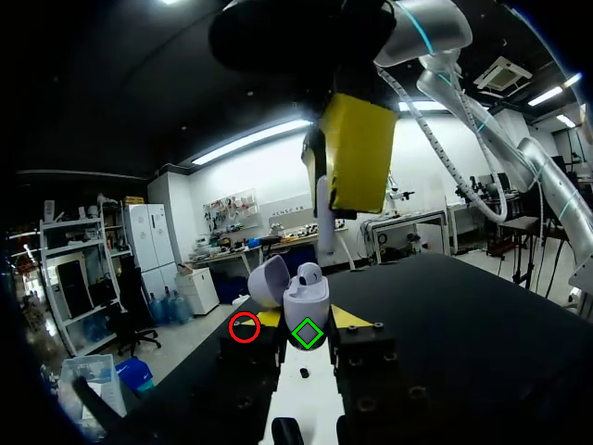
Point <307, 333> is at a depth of 9 centimetres.
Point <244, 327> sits 8 centimetres from the camera.
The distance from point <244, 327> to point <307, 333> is 3 centimetres.
